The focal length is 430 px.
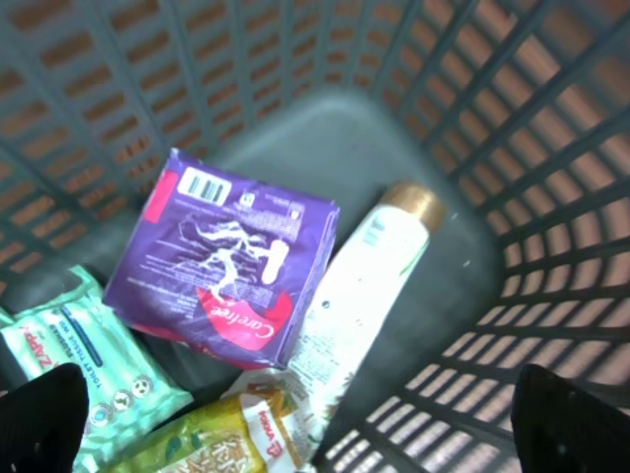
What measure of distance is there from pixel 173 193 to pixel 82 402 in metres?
0.207

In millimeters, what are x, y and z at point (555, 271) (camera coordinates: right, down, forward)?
(158, 23, 287)

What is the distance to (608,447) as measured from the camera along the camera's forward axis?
0.066 meters

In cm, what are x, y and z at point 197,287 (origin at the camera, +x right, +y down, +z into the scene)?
(-7.3, 3.1, 26.2)

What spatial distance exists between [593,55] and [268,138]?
0.230 meters

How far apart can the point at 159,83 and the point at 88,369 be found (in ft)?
0.637

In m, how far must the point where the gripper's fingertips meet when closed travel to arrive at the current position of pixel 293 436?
0.189

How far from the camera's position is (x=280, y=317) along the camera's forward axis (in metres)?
0.264

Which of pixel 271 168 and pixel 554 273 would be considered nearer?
pixel 554 273

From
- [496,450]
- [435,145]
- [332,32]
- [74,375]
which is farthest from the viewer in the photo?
[435,145]

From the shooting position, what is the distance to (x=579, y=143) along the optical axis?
0.248 metres

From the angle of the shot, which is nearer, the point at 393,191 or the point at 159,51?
the point at 159,51

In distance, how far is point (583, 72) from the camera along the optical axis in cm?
22.4

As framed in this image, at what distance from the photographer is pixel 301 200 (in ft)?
0.954

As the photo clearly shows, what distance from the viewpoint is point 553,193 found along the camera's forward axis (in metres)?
0.282

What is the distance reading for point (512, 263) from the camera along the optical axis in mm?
335

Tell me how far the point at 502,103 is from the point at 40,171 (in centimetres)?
28.3

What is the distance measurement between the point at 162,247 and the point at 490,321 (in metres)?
0.234

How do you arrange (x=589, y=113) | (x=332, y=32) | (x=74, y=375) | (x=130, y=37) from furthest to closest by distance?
(x=332, y=32) > (x=589, y=113) > (x=130, y=37) > (x=74, y=375)

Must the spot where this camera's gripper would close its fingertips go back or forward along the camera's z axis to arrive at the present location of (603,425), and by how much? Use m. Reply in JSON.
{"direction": "back", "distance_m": 0.026}

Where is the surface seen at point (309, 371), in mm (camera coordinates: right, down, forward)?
(-4, 92, 293)

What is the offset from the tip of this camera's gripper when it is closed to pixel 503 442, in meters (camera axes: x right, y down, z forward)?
(0.086, 0.054, 0.089)

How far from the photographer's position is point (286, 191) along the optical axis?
0.965ft

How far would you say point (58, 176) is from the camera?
0.250 metres

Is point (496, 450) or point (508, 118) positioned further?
point (508, 118)

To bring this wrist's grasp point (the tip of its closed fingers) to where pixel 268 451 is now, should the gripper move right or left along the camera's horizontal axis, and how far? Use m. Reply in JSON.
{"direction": "left", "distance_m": 0.022}

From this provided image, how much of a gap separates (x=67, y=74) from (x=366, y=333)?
0.234 metres
